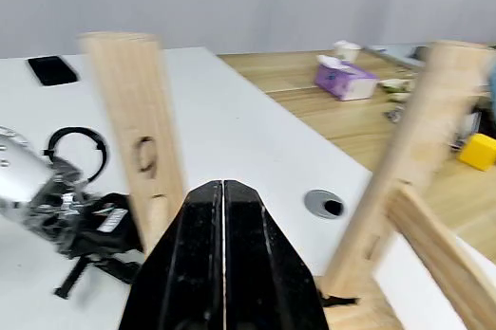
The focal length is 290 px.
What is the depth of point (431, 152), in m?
0.183
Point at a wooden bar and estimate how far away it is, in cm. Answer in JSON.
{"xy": [490, 320], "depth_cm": 14.3}
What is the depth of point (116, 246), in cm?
23.1
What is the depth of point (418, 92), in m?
0.165
